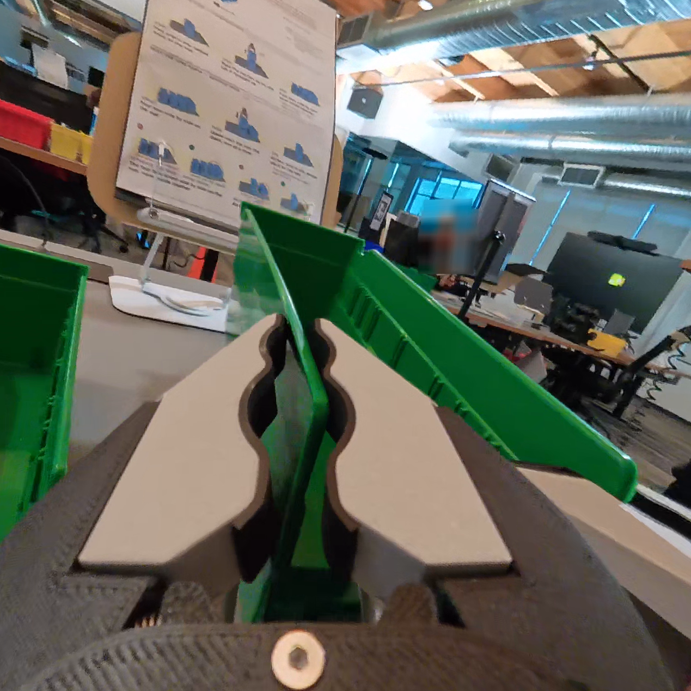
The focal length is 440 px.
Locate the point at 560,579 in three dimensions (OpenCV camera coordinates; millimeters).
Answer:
(30, 34, 65)

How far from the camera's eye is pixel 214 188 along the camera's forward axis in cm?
57.2

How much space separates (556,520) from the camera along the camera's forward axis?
2.89 inches

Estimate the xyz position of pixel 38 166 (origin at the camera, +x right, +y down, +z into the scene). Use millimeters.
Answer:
(-1256, -727, 1700)

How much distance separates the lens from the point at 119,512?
6.7 cm

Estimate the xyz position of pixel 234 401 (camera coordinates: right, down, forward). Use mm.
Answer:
(-25, 12, 93)

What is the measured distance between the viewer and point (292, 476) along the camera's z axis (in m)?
0.114

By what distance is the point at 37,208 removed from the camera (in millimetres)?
2131

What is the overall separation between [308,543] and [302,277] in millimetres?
220

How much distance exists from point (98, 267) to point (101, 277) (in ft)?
0.189

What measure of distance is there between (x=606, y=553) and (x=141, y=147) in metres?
0.592

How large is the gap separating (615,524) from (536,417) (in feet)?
0.162

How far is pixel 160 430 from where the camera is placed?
0.276 ft

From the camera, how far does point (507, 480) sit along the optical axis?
8.0 centimetres

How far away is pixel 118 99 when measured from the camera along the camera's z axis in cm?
51.3

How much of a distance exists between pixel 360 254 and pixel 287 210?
0.336m

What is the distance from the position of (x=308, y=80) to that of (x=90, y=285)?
0.450m

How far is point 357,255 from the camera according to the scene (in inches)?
13.59
